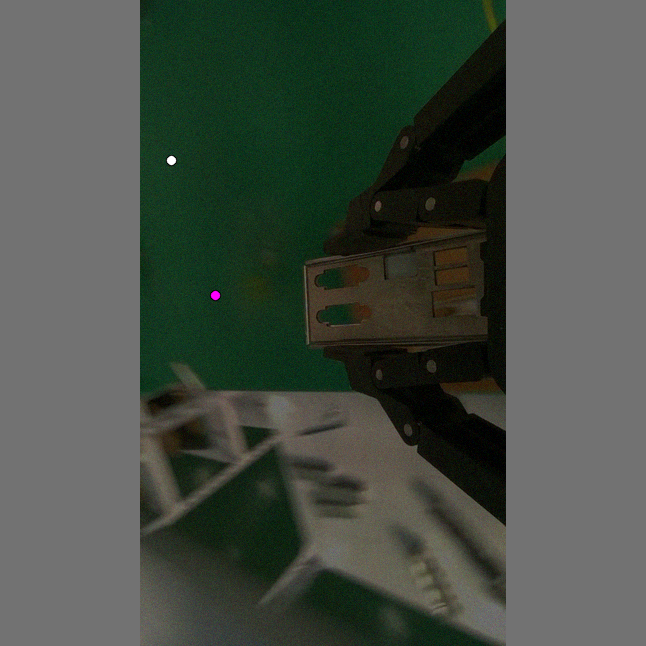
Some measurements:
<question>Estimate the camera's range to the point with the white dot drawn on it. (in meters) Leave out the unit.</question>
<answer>0.473</answer>
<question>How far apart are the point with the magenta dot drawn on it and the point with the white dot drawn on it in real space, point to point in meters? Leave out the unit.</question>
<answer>0.202</answer>
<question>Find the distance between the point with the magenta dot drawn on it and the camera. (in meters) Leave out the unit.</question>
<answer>0.490</answer>
